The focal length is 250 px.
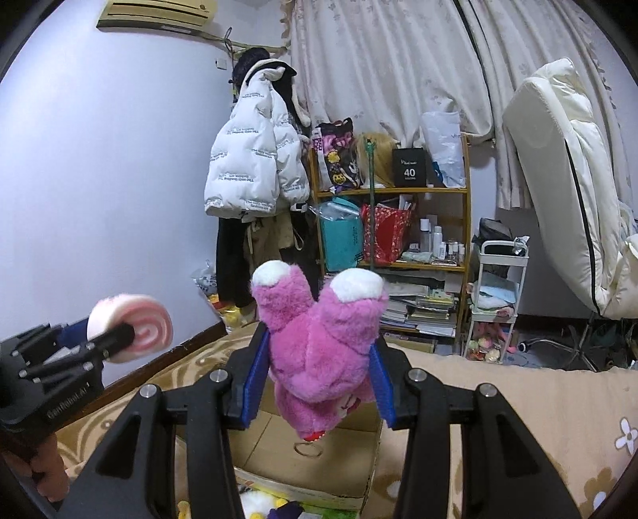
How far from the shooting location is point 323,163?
1.005 metres

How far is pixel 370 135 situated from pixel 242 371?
1112 mm

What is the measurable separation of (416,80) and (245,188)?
3.055 feet

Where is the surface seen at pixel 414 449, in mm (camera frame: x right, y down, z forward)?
(23, 44, 44)

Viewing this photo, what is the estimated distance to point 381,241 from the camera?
102.4 centimetres

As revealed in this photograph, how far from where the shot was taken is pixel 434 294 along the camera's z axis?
1030 mm

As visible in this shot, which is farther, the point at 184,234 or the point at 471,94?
the point at 184,234

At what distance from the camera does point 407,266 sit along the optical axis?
3.325 feet

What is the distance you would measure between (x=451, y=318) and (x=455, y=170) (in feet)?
2.144

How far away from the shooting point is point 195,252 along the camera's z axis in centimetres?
120.8

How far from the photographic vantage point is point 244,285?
1.164 m

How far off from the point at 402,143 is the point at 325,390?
1135mm

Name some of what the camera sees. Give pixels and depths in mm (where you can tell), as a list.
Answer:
- key ring (308,450)
- propped mattress (566,188)
- white cart (495,300): 737 mm
- pink plush bear (323,339): 94 mm

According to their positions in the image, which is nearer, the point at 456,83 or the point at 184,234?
the point at 456,83

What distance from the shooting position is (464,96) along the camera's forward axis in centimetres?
76.7

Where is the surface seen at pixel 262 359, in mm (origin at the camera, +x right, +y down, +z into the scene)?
(-22, 37, 90)

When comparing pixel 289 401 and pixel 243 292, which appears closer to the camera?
pixel 289 401

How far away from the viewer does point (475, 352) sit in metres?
0.856
